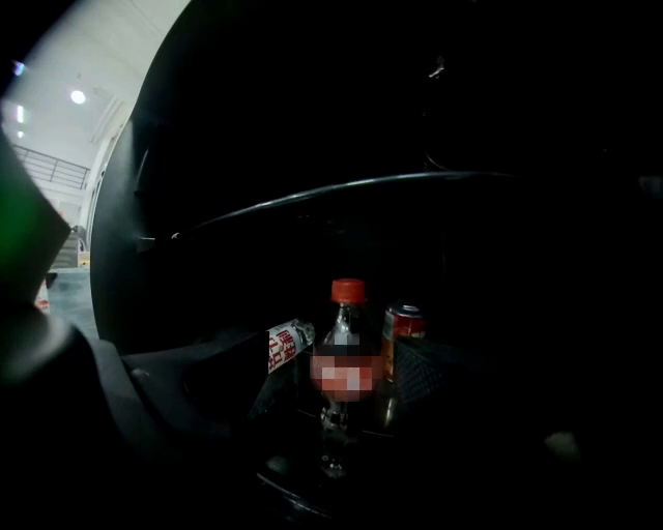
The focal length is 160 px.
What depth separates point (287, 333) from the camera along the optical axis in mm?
261

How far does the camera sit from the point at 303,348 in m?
0.285

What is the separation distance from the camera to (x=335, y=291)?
0.149 meters

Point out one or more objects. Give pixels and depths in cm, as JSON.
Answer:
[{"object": "can", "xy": [404, 323], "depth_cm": 20.8}, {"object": "soda bottle", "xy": [341, 362], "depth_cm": 13.3}, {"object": "white label", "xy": [282, 348], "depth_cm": 23.7}]
